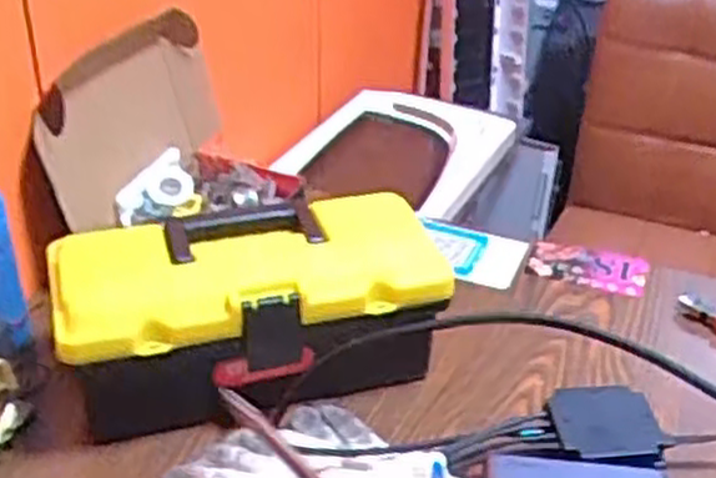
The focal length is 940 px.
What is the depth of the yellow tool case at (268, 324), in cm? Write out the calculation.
Edges: (54, 345), (455, 276)
Physical span ≈ 32.4 cm
Span in the image = √((455 − 54)² + (345 − 276)²) = 407 px
Distance from the camera = focal length × physical span ÷ span in the image = 940 × 32.4 ÷ 407 = 74.8 cm
